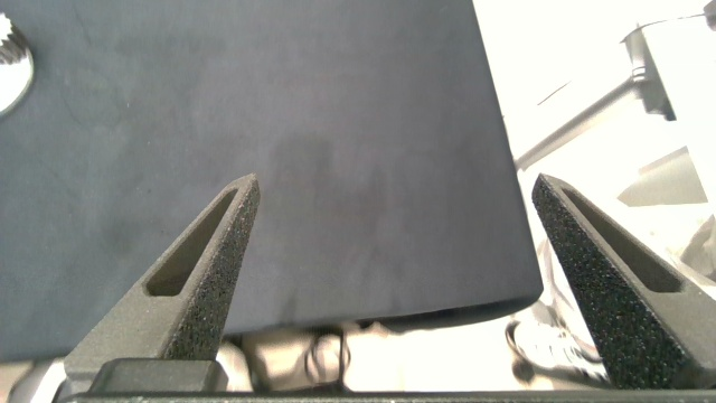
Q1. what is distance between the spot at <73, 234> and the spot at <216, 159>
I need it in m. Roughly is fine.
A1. 0.15

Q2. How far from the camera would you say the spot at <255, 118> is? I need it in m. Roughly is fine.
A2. 0.40

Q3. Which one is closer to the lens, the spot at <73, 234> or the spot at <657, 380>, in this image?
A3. spot at <657, 380>

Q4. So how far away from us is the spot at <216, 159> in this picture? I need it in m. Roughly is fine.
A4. 0.38

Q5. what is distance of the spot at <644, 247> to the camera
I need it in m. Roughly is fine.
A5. 0.09

